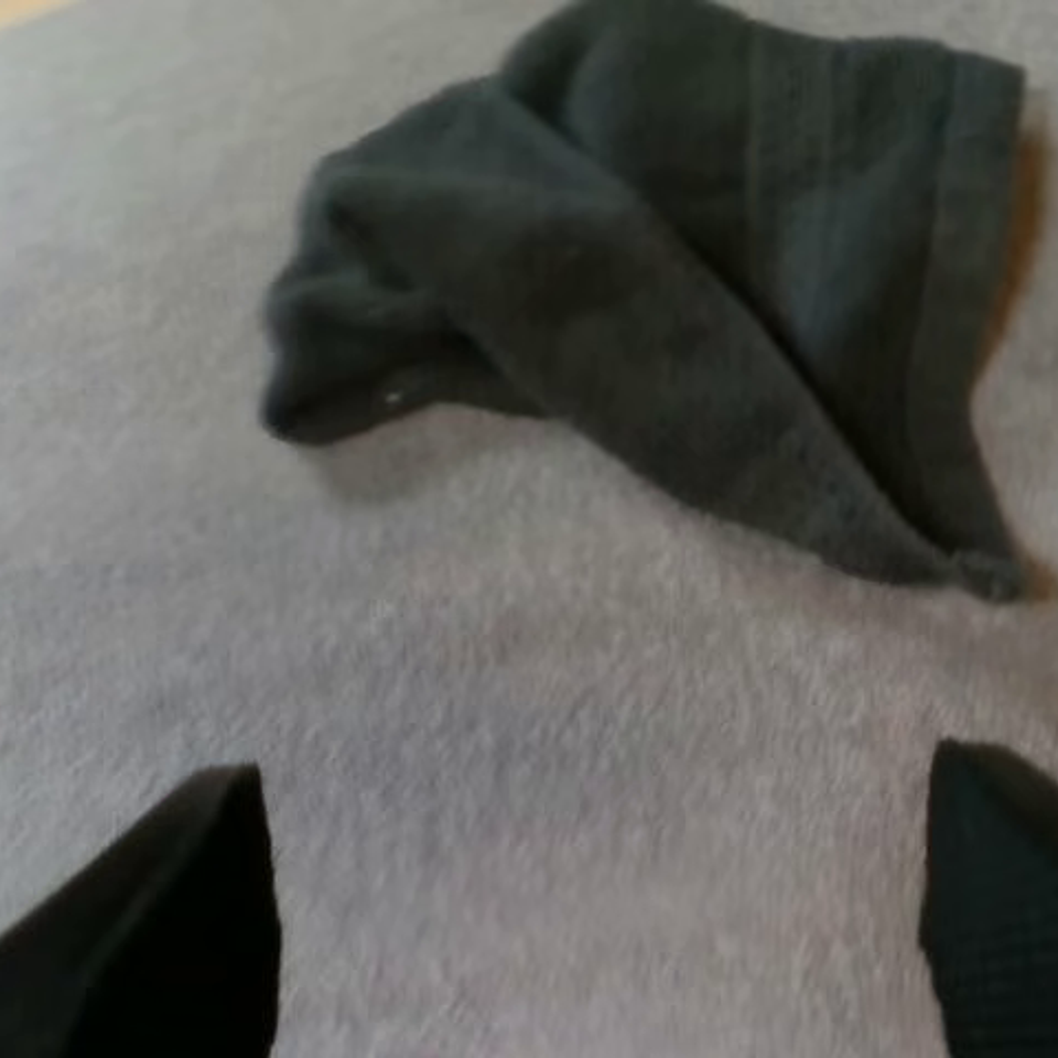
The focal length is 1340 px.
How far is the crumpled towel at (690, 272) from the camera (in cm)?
38.1
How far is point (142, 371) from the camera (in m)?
0.466
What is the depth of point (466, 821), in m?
0.345
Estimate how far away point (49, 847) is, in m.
0.392
